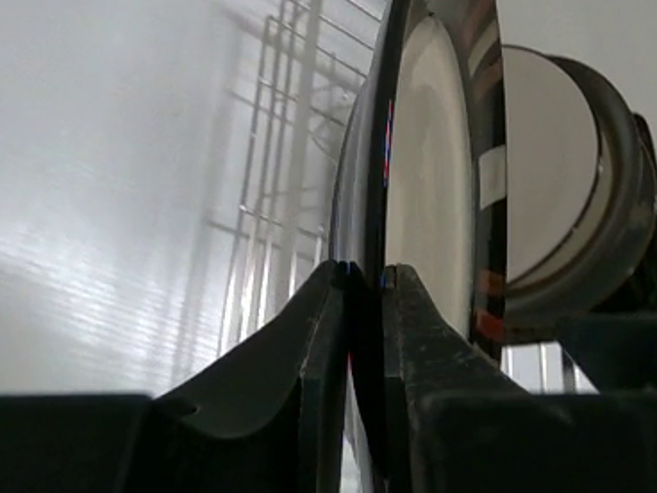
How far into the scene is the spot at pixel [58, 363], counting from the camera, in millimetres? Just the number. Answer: 415
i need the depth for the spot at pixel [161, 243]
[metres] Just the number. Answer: 0.475
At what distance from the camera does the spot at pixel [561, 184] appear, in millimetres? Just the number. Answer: 474
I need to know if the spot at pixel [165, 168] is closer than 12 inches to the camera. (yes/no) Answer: No.
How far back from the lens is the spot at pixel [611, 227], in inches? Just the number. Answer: 18.4
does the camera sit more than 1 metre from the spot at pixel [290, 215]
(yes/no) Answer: No.
